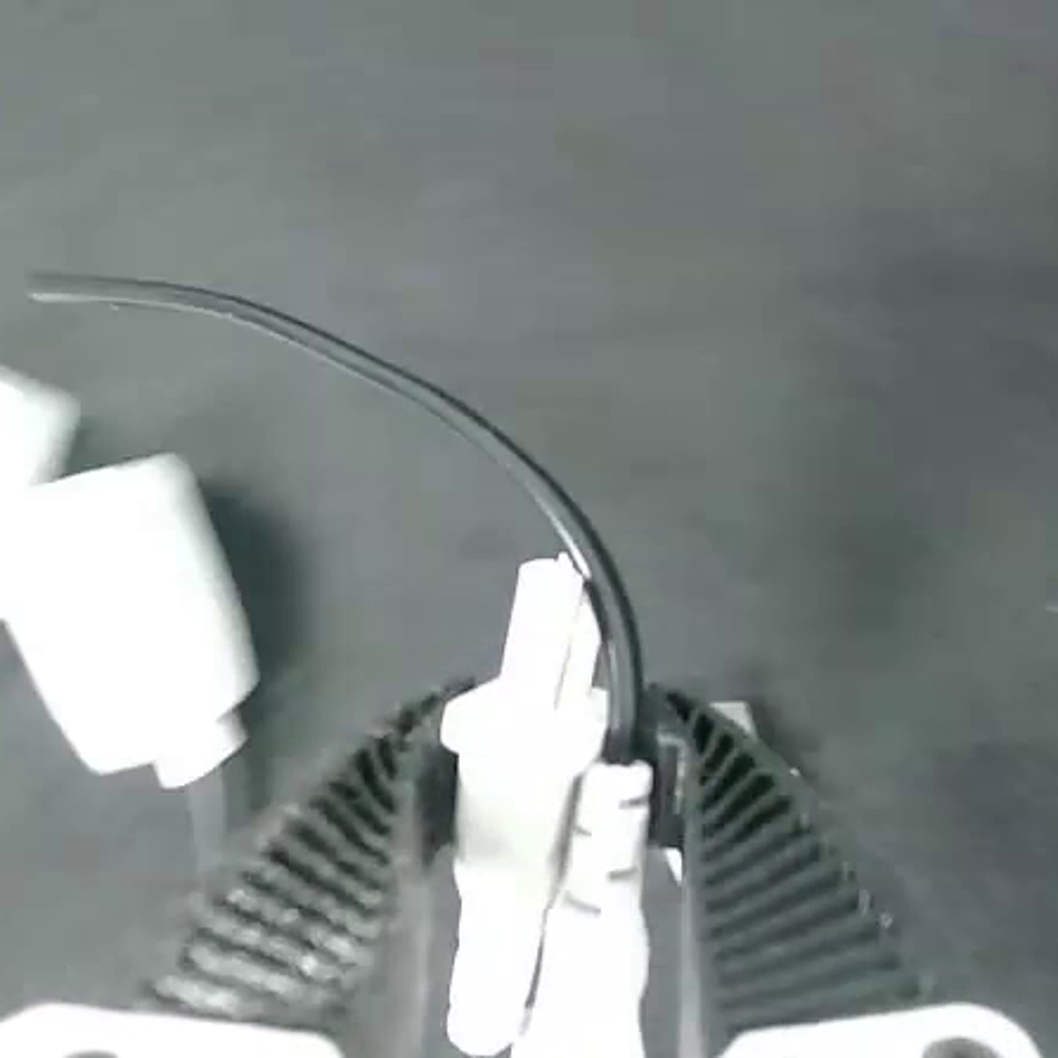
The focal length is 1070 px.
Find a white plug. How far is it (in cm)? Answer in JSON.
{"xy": [121, 604], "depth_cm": 18.5}
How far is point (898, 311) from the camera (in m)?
0.19
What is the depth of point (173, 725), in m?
0.19
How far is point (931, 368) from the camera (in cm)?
18.8
